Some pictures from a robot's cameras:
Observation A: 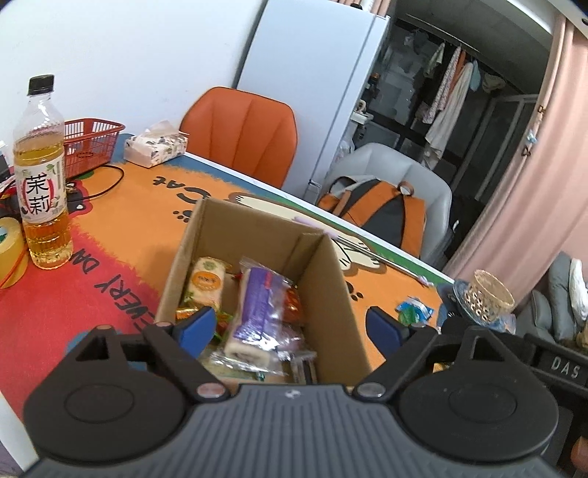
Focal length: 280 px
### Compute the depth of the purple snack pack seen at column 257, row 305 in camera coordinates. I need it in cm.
24.4

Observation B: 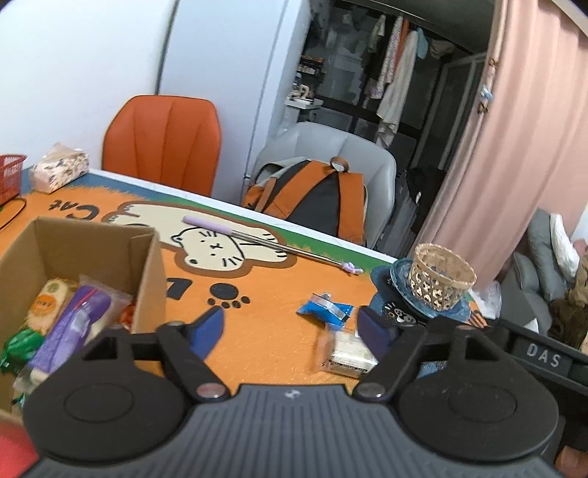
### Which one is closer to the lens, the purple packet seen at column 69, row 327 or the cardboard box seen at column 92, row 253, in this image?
purple packet

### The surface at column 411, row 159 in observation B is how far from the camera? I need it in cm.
298.2

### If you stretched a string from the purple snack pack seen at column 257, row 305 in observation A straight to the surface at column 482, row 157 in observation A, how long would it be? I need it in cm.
311.8

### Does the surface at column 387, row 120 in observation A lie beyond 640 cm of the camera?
no

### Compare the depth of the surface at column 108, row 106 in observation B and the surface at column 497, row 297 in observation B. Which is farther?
surface at column 497, row 297 in observation B

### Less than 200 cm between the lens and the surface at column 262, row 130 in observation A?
yes

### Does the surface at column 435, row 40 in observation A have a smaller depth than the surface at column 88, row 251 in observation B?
no

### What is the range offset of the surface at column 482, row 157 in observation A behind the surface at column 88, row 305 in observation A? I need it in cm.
208.6

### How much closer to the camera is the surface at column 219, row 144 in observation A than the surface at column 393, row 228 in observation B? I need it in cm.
77.3

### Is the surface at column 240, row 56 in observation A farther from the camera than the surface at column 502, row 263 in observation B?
no

